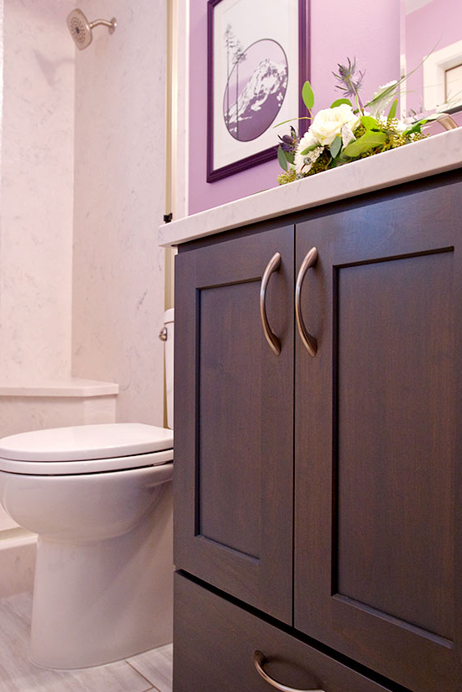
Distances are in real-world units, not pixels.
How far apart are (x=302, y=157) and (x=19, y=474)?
850 mm

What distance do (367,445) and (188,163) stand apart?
1449mm

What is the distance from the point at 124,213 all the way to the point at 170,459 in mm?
1256

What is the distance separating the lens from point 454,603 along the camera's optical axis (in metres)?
0.55

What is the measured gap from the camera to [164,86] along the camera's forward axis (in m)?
1.98

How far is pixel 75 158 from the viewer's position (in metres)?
2.65

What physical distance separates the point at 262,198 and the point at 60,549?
0.94 metres

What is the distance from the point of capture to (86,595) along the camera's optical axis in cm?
127

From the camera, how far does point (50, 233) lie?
260 centimetres

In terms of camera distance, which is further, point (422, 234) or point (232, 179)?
point (232, 179)

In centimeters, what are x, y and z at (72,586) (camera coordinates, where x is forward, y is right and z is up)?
(126, -36, -55)

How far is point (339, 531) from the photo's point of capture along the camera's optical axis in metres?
0.67

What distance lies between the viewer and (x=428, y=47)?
3.69 ft

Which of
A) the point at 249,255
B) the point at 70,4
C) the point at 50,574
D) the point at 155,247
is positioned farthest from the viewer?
the point at 70,4

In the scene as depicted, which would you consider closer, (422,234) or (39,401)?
(422,234)

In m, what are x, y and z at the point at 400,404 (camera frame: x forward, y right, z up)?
(0.61, 0.19, -0.06)

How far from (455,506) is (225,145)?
4.55 feet

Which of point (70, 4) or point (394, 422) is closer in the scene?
point (394, 422)

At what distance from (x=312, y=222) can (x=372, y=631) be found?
494mm

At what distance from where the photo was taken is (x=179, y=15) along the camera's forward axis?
6.19 feet

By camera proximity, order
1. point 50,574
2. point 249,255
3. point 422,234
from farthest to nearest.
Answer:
point 50,574, point 249,255, point 422,234

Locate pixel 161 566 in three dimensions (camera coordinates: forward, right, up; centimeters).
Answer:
(137, -17, -55)

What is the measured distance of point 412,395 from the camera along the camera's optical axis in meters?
0.60
